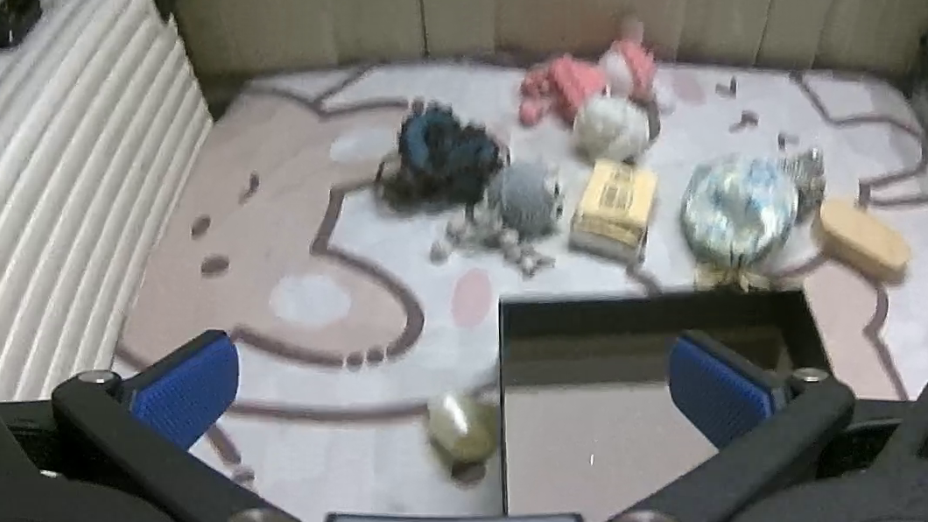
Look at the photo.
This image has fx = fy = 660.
Verify: width of the white yarn ball at column 612, row 128 > 120 millimetres? True or false? false
What's the z-distance of the white yarn ball at column 612, row 128 from the camera? No need to be exact. Answer in a sentence. The camera sees the white yarn ball at column 612, row 128 at a depth of 519 millimetres.
At what distance from the camera does the white ribbed suitcase appear? No need to be exact. Answer in a sentence. The range from the camera to the white ribbed suitcase is 361 millimetres.
